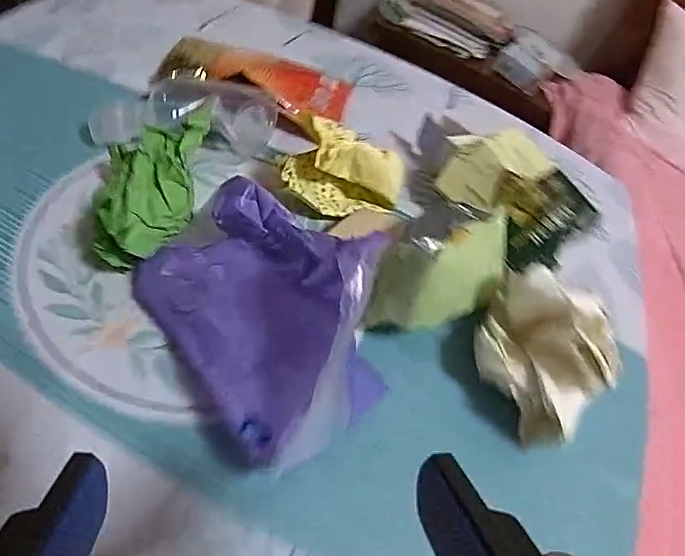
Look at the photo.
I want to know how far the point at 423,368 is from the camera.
Approximately 27.9 centimeters.
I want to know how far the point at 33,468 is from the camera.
Approximately 18.3 centimeters.
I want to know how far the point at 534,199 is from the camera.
Approximately 32.4 centimeters.
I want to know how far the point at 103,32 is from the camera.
Approximately 41.7 centimeters.
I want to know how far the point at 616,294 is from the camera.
Approximately 38.2 centimeters.
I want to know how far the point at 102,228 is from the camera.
Approximately 25.0 centimeters.
